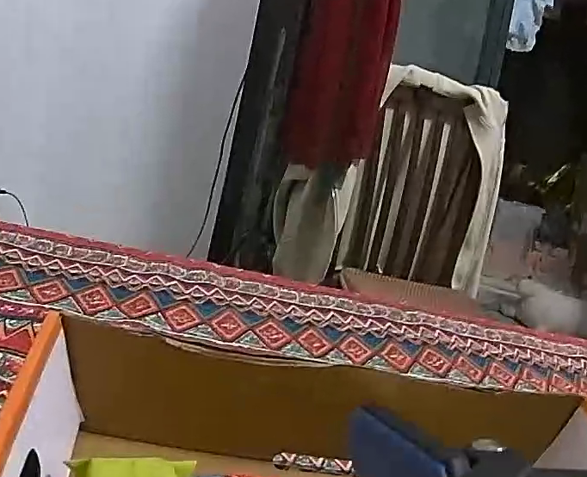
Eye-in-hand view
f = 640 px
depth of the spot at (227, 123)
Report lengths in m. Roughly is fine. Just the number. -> 1.8
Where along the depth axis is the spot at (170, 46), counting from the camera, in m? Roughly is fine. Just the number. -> 1.7
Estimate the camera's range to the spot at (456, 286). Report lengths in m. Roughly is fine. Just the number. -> 1.7
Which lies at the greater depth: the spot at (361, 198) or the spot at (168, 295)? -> spot at (361, 198)
